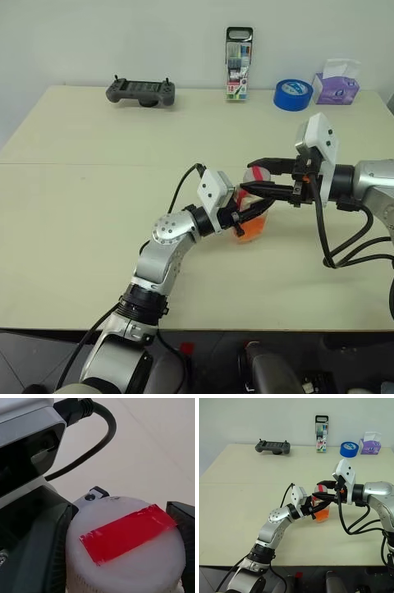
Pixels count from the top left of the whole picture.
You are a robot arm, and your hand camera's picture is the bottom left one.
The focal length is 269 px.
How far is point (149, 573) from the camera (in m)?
0.077
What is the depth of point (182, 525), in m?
0.086
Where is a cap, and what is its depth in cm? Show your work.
Location: (124, 557)
Opposite edges: (66, 562), (185, 562)
Span in pixels = 185 - 66 = 119 px
Real span ≈ 3.6 cm
Distance = focal length × real span / span in pixels = 269 × 3.6 / 119 = 8.1 cm
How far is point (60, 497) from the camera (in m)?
0.156
